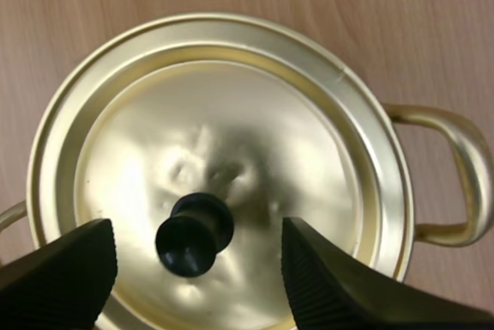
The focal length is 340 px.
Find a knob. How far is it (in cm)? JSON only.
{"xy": [194, 231], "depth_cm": 12.2}
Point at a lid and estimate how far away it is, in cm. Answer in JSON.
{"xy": [245, 128], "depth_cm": 15.0}
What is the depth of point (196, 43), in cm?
14.3
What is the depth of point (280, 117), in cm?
14.7
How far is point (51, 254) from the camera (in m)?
0.085
